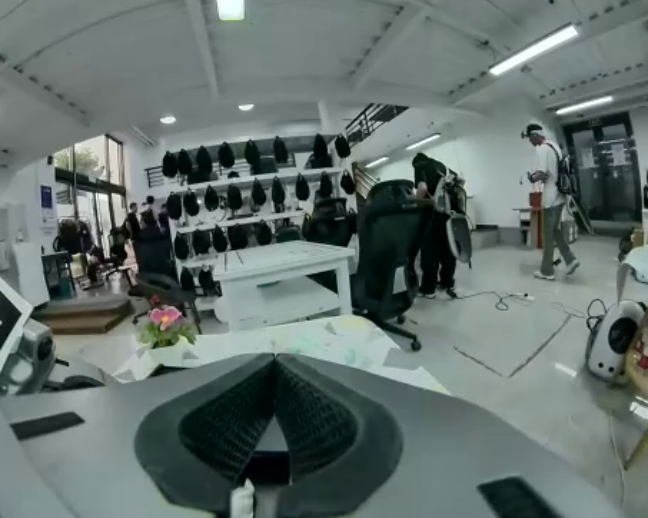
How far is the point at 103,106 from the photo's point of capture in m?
1.56

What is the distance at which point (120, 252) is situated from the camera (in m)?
3.69

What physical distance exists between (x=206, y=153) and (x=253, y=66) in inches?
55.39

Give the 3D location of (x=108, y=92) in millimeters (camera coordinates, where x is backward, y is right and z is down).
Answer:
(-1379, -2514, -2082)

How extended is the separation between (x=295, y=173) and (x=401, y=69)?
7.634 ft

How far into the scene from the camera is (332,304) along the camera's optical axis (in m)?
1.00

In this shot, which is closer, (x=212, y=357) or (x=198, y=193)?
(x=212, y=357)

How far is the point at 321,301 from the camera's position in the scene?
993 millimetres

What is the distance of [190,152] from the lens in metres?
1.78

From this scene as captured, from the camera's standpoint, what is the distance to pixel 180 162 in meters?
1.75

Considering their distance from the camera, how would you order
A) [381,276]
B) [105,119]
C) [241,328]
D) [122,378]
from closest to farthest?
[122,378] < [241,328] < [381,276] < [105,119]

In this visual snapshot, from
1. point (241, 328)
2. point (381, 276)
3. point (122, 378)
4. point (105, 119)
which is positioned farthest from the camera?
point (105, 119)

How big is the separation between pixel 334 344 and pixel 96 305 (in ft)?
11.04

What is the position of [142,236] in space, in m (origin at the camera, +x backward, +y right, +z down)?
(-2.172, -2.320, -0.274)

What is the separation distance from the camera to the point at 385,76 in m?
2.67

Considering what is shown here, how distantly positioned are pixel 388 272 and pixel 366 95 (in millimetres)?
2996

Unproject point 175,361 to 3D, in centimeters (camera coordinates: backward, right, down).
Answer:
(-37.6, -31.1, 23.0)

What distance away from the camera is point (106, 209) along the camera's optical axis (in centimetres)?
448.2

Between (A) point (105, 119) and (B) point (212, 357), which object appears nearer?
(B) point (212, 357)

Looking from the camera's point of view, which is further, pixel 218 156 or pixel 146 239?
pixel 146 239

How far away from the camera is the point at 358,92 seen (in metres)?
2.79

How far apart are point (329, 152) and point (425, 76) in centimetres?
217.3

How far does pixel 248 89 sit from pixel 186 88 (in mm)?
847
